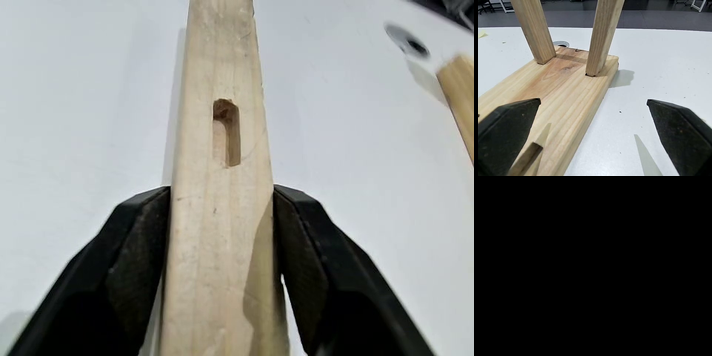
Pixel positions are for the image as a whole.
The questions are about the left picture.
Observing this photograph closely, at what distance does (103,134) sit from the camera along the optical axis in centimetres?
11.1

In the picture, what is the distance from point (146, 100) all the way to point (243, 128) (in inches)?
2.55

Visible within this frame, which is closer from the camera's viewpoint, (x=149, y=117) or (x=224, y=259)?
(x=224, y=259)

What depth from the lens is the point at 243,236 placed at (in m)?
0.079

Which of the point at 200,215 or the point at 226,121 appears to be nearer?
the point at 200,215

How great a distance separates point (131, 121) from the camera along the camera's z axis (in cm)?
11.8

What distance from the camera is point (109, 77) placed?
12.8 cm

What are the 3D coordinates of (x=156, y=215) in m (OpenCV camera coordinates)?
(-0.026, 0.010, 0.076)

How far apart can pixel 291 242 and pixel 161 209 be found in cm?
4.6

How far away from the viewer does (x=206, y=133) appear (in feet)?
0.308

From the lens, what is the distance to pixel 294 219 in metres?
0.068

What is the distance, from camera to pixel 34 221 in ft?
0.286

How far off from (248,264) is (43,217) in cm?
8.2

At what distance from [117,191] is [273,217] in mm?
69

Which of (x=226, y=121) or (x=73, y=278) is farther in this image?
(x=226, y=121)

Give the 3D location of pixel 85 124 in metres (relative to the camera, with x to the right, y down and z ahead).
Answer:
(-0.073, -0.030, 0.111)

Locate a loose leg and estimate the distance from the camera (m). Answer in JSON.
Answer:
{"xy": [221, 148], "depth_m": 0.099}

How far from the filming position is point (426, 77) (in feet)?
0.779
